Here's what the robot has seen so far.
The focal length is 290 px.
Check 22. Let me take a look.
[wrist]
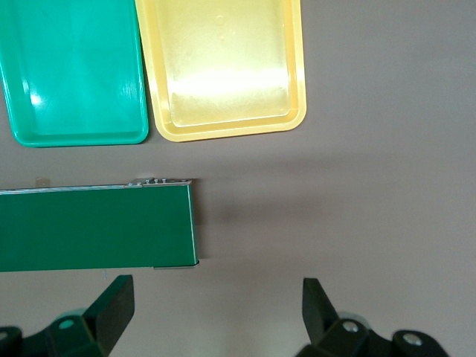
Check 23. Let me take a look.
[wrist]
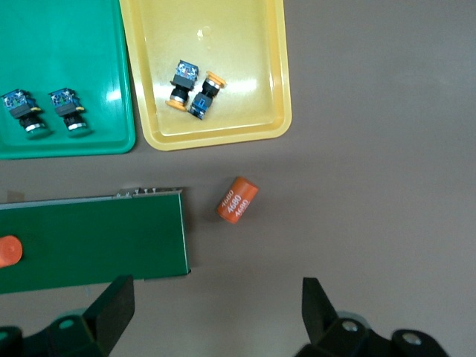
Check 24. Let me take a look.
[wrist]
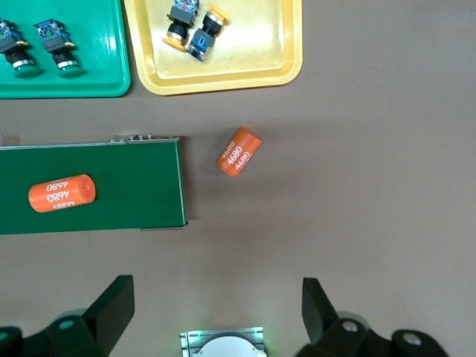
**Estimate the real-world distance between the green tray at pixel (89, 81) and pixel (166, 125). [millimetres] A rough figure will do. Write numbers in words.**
one hundred forty-three millimetres

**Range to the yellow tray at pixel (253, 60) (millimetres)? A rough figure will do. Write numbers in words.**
four hundred eighty-four millimetres

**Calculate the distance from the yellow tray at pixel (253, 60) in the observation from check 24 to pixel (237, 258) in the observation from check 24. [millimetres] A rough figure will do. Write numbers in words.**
three hundred ninety millimetres

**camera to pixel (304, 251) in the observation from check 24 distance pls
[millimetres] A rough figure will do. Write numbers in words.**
six hundred nine millimetres

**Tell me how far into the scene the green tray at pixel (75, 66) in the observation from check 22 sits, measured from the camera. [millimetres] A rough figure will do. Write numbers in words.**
five hundred fifteen millimetres

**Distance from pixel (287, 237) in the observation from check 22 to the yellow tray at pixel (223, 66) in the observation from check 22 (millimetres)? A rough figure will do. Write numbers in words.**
three hundred forty-four millimetres

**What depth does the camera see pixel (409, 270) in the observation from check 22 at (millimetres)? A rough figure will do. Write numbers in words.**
five hundred eighty millimetres

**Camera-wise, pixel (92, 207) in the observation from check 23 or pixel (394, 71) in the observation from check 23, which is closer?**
pixel (92, 207) in the observation from check 23

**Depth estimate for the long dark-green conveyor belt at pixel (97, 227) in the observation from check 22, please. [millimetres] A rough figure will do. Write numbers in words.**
five hundred five millimetres

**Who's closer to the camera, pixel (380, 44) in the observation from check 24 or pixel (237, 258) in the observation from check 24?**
pixel (380, 44) in the observation from check 24

